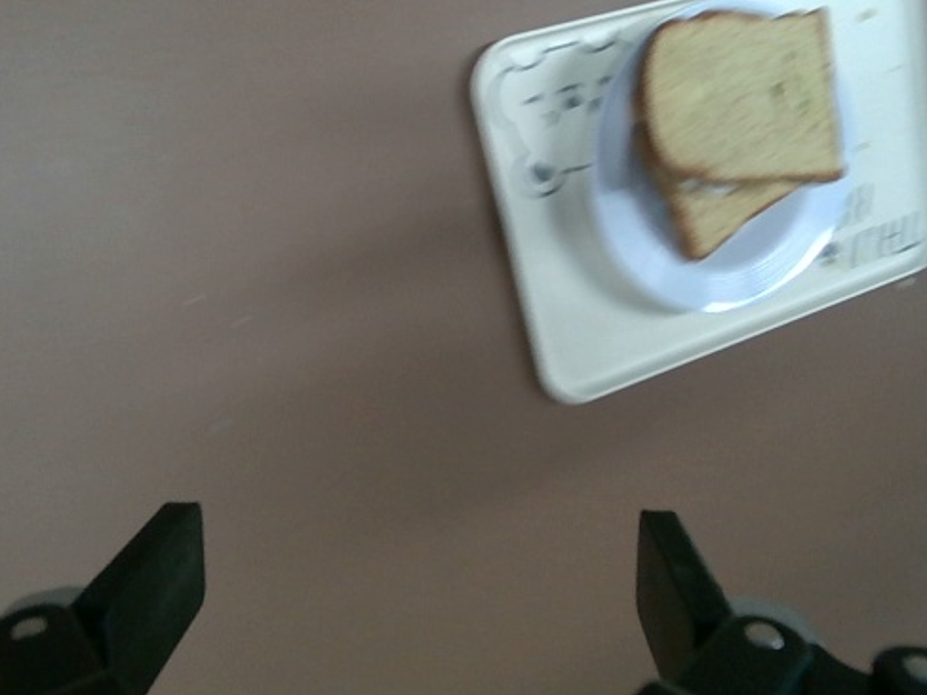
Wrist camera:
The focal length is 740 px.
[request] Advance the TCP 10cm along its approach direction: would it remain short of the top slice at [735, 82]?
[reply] Yes.
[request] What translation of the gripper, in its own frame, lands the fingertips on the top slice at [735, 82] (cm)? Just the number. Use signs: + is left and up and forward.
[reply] -18, 15, 32
